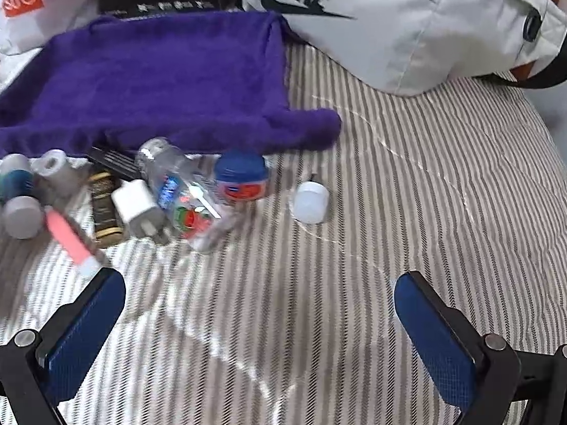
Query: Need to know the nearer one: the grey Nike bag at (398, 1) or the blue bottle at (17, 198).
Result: the blue bottle
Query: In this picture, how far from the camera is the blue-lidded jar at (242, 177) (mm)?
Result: 209 millimetres
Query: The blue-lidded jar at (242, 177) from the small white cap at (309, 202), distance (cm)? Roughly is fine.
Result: 5 centimetres
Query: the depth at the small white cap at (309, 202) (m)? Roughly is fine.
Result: 0.21 metres
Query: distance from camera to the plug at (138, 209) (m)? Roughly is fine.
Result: 0.20 metres
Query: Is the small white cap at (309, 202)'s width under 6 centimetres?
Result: yes
